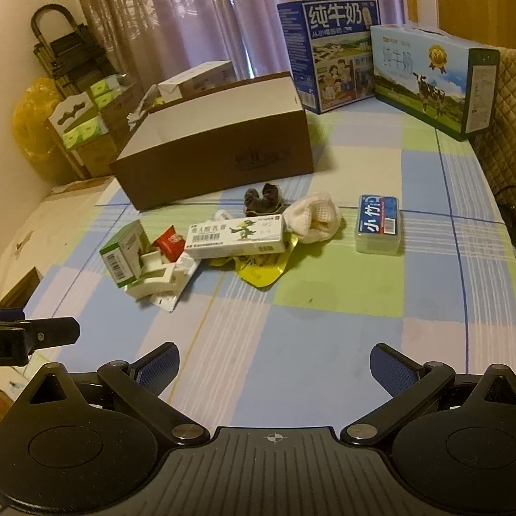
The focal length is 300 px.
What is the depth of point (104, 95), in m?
1.19
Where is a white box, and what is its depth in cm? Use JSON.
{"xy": [251, 235], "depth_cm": 34.3}
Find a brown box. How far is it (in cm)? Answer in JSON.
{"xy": [240, 133], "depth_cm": 40.7}
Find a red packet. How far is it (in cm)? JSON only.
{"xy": [170, 242], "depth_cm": 40.4}
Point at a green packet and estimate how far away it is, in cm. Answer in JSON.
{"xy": [95, 128], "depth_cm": 101.7}
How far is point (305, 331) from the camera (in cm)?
30.9
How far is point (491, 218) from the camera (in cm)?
34.6
